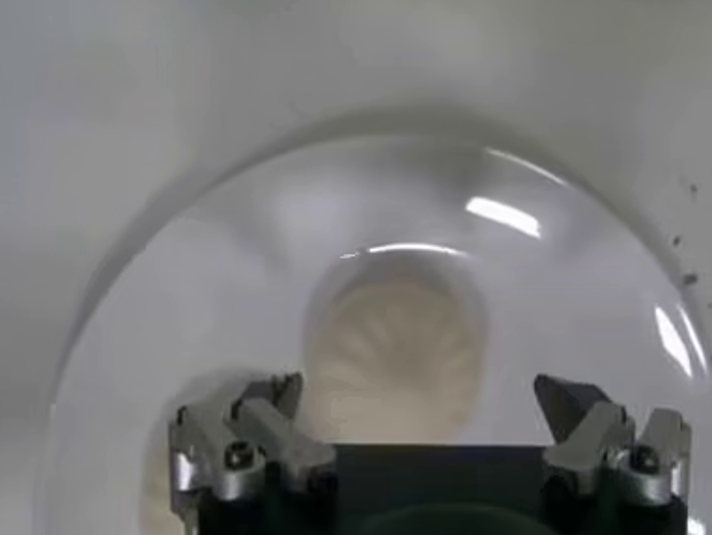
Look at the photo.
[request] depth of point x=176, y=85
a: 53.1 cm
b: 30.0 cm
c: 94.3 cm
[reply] b: 30.0 cm
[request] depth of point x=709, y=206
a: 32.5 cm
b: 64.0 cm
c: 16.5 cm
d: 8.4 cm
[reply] a: 32.5 cm
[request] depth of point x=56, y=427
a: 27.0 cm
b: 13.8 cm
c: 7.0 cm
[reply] a: 27.0 cm
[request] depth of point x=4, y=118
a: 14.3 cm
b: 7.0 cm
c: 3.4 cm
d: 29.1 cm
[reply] d: 29.1 cm
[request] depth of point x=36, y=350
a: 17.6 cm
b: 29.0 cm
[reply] b: 29.0 cm
